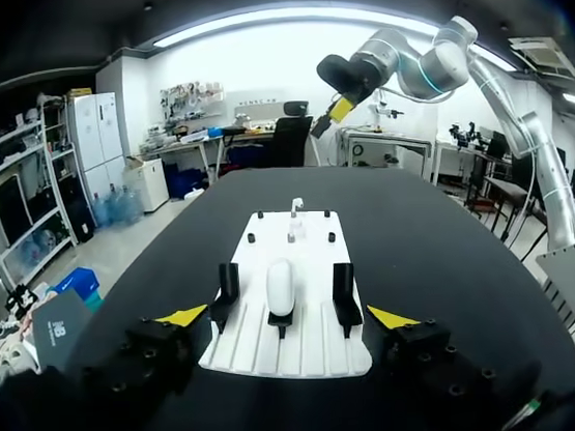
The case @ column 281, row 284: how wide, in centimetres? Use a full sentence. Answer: Edge to edge, the case @ column 281, row 284 spans 2.3 centimetres.
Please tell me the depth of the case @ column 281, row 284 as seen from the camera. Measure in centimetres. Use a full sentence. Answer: In camera coordinates, the case @ column 281, row 284 has a depth of 18.1 centimetres.
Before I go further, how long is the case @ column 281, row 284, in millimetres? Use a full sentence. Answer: Tip to tip, the case @ column 281, row 284 measures about 49 millimetres.
